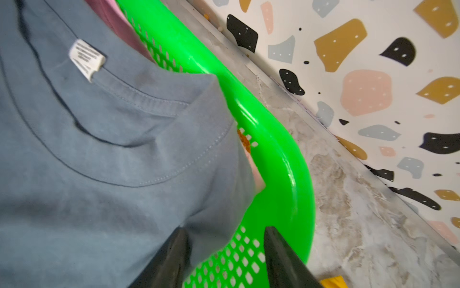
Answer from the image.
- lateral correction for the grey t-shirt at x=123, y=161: left
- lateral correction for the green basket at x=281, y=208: right
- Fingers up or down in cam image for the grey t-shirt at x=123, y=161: up
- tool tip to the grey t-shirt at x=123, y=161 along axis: 2.4 centimeters
